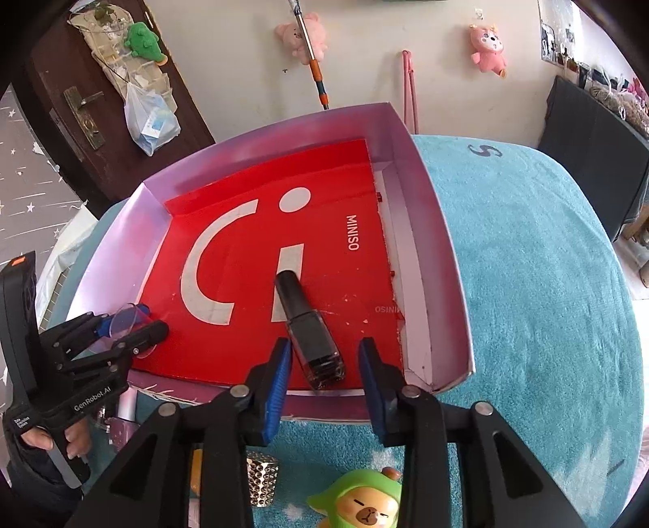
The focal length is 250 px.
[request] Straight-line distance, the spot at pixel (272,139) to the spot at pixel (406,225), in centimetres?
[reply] Approximately 14.8 centimetres.
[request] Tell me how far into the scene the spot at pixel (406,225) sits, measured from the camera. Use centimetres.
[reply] It's about 17.8 centimetres away.
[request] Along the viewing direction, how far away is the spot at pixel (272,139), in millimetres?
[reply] Maybe 207 millimetres.
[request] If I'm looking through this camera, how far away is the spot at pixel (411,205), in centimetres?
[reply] 16.3 centimetres or so.
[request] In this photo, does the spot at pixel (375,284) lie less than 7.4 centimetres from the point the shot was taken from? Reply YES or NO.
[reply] NO
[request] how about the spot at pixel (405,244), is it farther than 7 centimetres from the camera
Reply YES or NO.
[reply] YES
